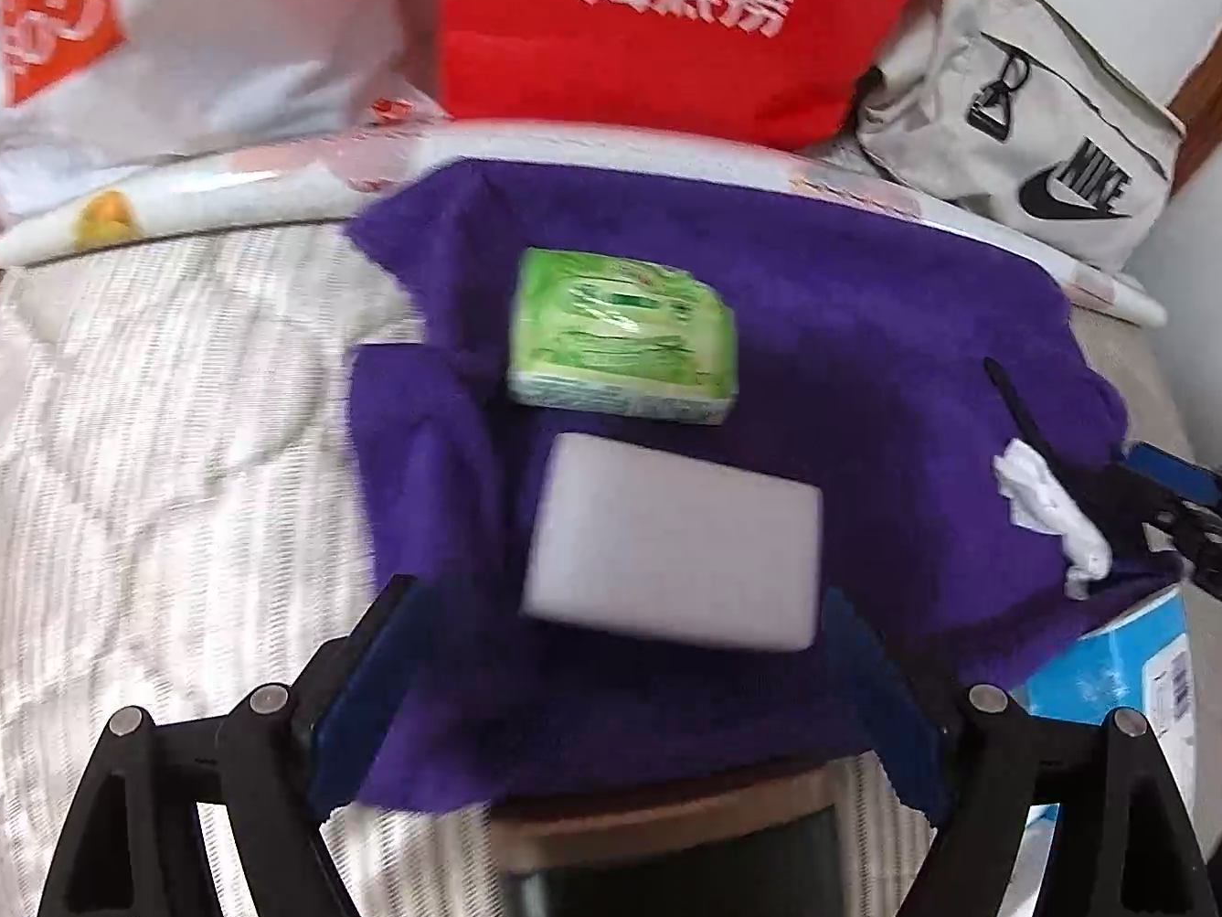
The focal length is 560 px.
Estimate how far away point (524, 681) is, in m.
0.132
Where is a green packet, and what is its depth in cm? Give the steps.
Location: (603, 331)
Edges: (512, 324), (735, 348)
Span in the image = √((735 - 512)² + (348 - 324)²) = 224 px
Real span ≈ 7.5 cm
Depth = focal length · real span / span in the image = 560 · 7.5 / 224 = 18.8 cm
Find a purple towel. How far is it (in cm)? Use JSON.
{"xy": [867, 319], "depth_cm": 24.8}
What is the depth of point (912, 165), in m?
0.290
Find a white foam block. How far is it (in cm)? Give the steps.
Location: (664, 546)
Edges: (664, 639), (696, 459)
Span in the image = √((696 - 664)² + (639 - 459)²) = 183 px
Real span ≈ 4.9 cm
Depth = focal length · real span / span in the image = 560 · 4.9 / 183 = 15.0 cm
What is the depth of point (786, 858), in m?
0.093
